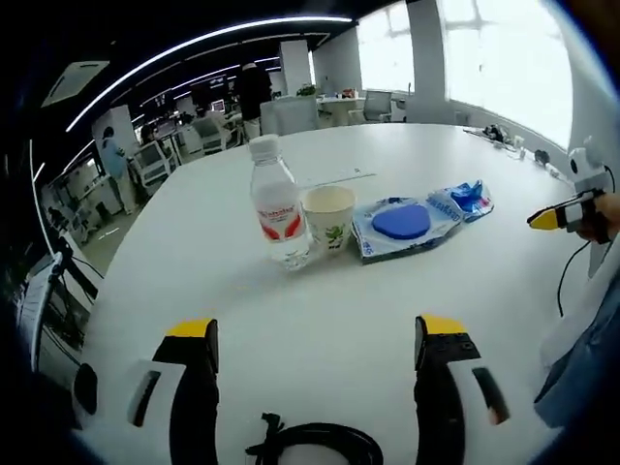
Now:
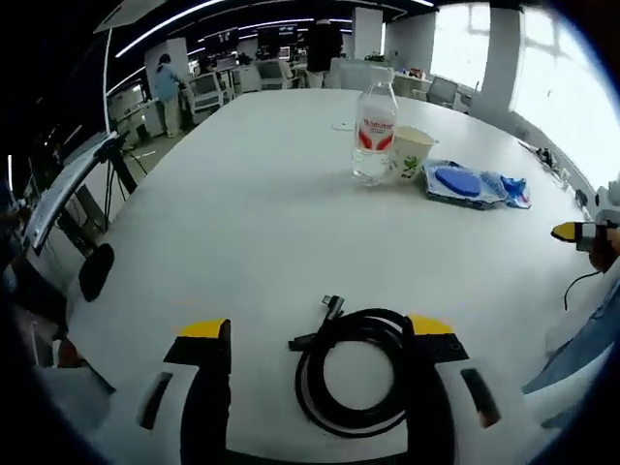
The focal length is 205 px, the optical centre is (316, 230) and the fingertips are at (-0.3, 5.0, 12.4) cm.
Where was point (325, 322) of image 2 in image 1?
[268, 435]
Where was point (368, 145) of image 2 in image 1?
[275, 236]
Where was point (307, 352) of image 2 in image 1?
[261, 456]
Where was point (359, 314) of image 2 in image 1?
[297, 428]
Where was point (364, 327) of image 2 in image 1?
[317, 431]
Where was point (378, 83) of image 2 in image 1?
[266, 159]
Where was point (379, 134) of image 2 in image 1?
[281, 221]
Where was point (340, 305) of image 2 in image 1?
[277, 422]
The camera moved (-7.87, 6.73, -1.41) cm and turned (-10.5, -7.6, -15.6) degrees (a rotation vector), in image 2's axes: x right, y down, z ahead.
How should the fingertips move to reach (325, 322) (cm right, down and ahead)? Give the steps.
Match in image 1: (268, 435)
Lens distortion: too large to triangulate
Depth ≈ 15.9 cm
Right of the camera ≈ 0.8 cm
Down from the camera ≈ 7.6 cm
From the fingertips = (right, down, depth) - fingertips = (0.8, 7.6, 15.9) - (-0.3, 5.0, 12.4) = (1.1, 2.6, 3.5) cm
Between the fingers? no
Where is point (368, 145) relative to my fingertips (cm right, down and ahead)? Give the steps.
Match in image 1: (275, 236)
Lens distortion: too large to triangulate
Depth ≈ 24.7 cm
Right of the camera ≈ 6.8 cm
Down from the camera ≈ -11.1 cm
From the fingertips = (right, down, depth) - fingertips = (6.8, -11.1, 24.7) - (-0.3, 5.0, 12.4) = (7.1, -16.1, 12.3) cm
Between the fingers? no
